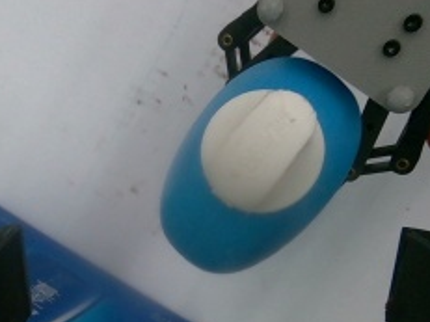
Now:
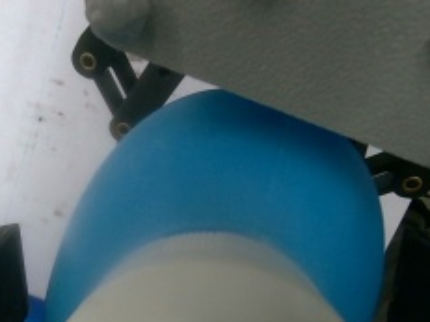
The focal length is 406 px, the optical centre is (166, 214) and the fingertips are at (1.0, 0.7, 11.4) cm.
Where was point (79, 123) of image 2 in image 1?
[172, 112]
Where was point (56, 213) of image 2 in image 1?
[132, 189]
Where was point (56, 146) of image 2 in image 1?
[147, 128]
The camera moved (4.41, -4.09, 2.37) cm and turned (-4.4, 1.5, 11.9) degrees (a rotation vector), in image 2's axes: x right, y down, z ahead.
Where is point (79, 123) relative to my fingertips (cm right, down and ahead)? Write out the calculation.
Match in image 1: (172, 112)
Lens distortion: small
Corrected for the turn = (172, 112) rotated by (4.4, -1.5, -11.9) degrees = (137, 80)
Disparity in x = 137 − 79 = 58 px
Pixels from centre = 137 − 166 = -29 px
Depth = (focal length × move right − pixels from centre × move ahead) / disparity = (406 × 4.41 − (-29) × 2.37) / 58 = (1790.46 − (-68.73)) / 58 = 1859.19 / 58 = 32.1 cm
Right of the camera = (x − centre x) × depth / focal length = (79 − 166) × 32.1 / 406 = -6.9 cm
Down from the camera = (y − centre y) × depth / focal length = (123 − 214) × 32.1 / 406 = -7.2 cm
From the fingertips = (right, down, depth) − fingertips = (-6.9, -7.2, 32.1) − (1.0, 0.7, 11.4) = (-7.9, -7.9, 20.7) cm
Would closing now pinch that exact spot? no
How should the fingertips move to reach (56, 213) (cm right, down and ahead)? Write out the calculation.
Match in image 1: (132, 189)
Lens distortion: small
Corrected for the turn = (132, 189) rotated by (4.4, -1.5, -11.9) degrees = (113, 166)
Disparity in x = 113 − 56 = 57 px
Pixels from centre = 113 − 166 = -53 px
Depth = (focal length × move right − pixels from centre × move ahead) / disparity = (406 × 4.41 − (-53) × 2.37) / 57 = (1790.46 − (-125.61)) / 57 = 1916.07 / 57 = 33.6 cm
Right of the camera = (x − centre x) × depth / focal length = (56 − 166) × 33.6 / 406 = -9.1 cm
Down from the camera = (y − centre y) × depth / focal length = (213 − 214) × 33.6 / 406 = -0.1 cm
From the fingertips = (right, down, depth) − fingertips = (-9.1, -0.1, 33.6) − (1.0, 0.7, 11.4) = (-10.1, -0.8, 22.2) cm
Would closing now pinch that exact spot? no
